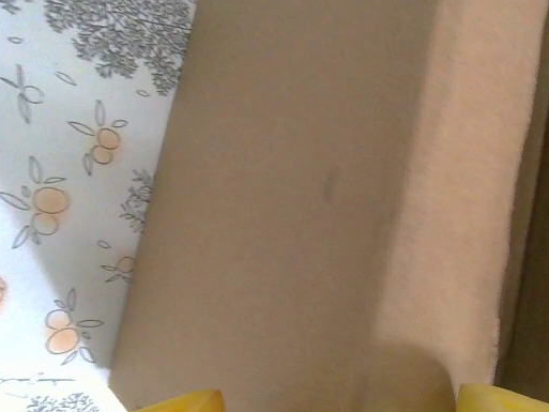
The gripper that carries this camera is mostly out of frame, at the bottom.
Relative to the camera, the cardboard seen at (337,316) sits at a depth of 9 cm.
To face the cardboard seen at (337,316) head-on, the arm should shift in its camera frame up.
